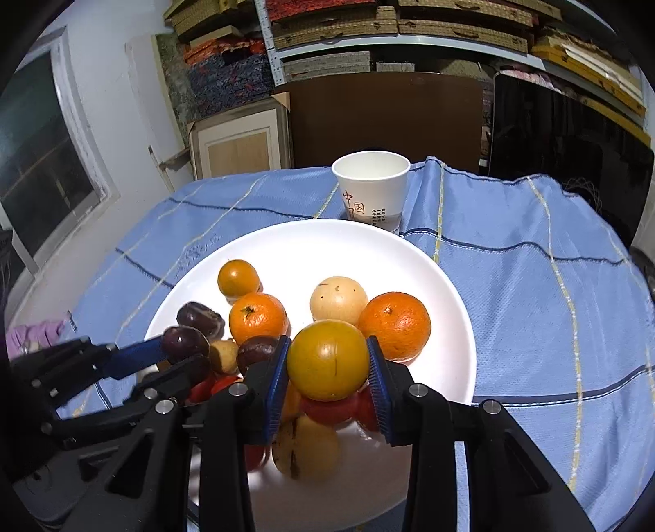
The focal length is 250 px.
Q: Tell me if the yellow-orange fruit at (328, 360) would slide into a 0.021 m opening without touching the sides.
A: Nope.
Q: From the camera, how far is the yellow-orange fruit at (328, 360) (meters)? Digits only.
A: 0.096
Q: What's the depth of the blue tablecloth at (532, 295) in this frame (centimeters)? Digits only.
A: 18.0
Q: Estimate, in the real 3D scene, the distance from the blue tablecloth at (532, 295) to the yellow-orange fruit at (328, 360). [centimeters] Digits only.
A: 21.1
